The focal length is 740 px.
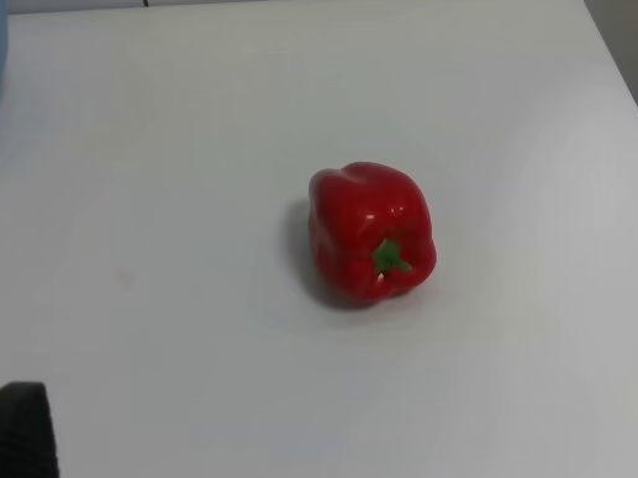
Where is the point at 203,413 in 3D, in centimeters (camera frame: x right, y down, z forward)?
(-6.4, 9.7, 41.5)

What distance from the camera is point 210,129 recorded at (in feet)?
1.86

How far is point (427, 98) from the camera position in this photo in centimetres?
58.4

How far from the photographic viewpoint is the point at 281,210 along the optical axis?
0.51 m

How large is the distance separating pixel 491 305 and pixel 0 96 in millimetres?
412

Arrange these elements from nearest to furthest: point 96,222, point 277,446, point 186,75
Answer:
point 277,446 → point 96,222 → point 186,75

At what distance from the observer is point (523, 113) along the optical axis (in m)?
0.57

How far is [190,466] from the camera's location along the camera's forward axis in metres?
0.40

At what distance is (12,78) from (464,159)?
36.5cm

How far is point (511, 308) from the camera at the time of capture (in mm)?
453

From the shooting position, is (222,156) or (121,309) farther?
(222,156)

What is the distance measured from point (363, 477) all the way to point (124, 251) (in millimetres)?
217

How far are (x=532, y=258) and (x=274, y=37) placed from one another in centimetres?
30.2

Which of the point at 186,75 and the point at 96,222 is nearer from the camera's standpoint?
the point at 96,222

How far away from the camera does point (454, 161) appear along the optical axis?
53.8 centimetres

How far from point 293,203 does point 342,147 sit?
2.59 inches

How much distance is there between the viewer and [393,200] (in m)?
0.43

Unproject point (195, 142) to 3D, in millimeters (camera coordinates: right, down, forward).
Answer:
(-91, -71, 558)

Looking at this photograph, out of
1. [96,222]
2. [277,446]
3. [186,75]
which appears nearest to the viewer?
[277,446]

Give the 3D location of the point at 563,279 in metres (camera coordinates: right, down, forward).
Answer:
(0.154, 0.026, 0.466)

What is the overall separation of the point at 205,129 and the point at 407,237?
8.29 inches

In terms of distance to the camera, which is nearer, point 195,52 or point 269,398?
point 269,398

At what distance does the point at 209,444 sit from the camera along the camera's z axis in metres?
0.40
